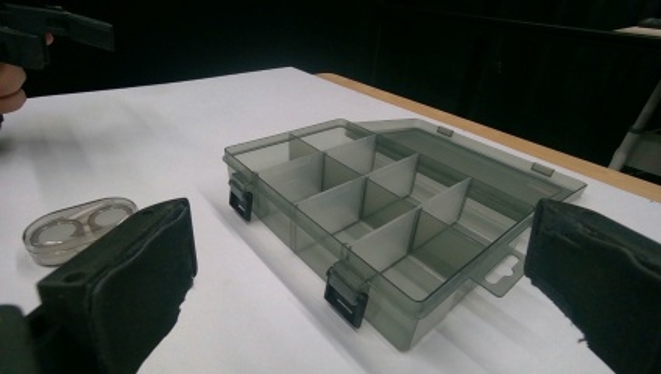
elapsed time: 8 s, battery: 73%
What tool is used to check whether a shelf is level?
A spirit level.
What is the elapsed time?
The elapsed time is 8 seconds.
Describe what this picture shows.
An open, see-through grey plastic box with dividers sits on a white surface next to a small clear oval case, with dark gripper fingers in the foreground.
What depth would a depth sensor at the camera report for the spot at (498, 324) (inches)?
7.6
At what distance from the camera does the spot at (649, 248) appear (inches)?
2.4
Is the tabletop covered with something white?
Yes, it is.
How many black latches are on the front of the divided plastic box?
Two latches.
